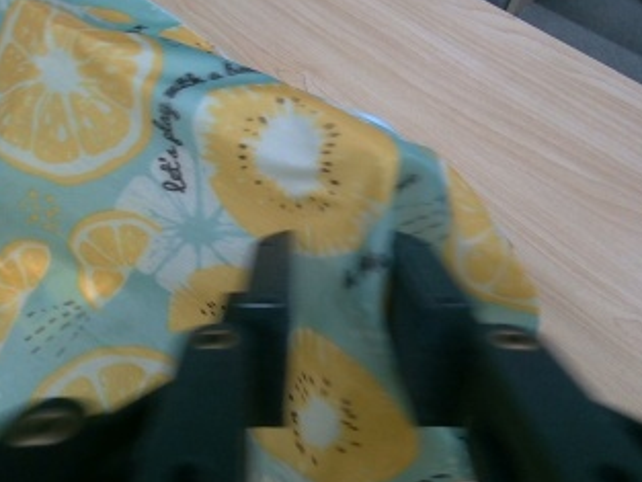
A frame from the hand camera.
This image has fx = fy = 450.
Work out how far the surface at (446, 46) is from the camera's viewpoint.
roughly 0.343 m
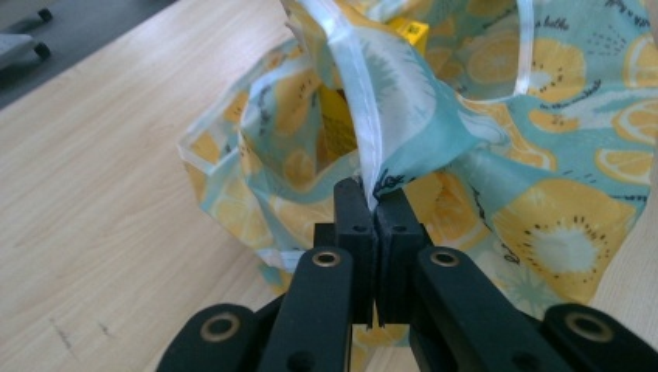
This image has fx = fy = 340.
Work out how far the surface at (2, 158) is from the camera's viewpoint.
roughly 0.323 m
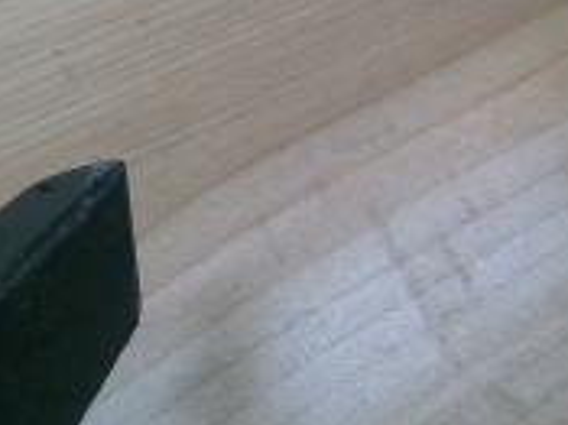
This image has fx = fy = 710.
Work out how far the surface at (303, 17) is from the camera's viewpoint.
roughly 0.147 m
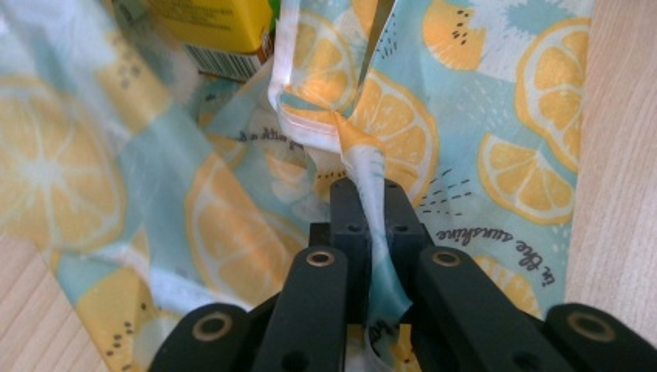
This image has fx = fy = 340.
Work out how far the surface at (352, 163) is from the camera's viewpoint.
roughly 0.099 m
